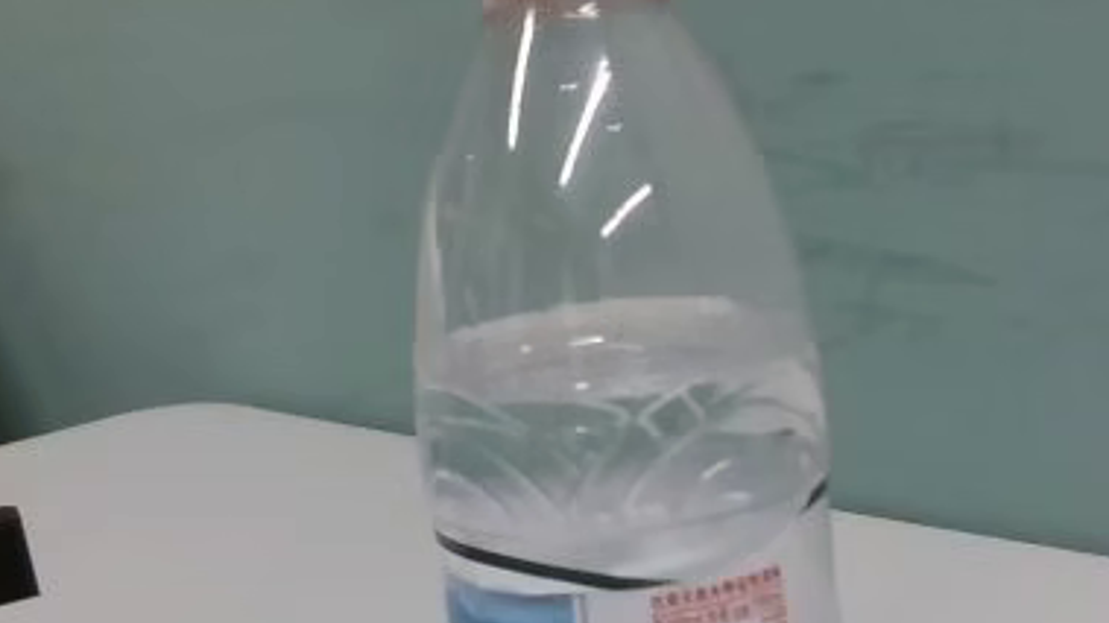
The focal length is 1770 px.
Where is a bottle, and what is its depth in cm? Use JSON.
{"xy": [621, 416], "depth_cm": 25.1}
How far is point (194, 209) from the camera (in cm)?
94.3
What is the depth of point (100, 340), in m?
1.065
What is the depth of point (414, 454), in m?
0.828
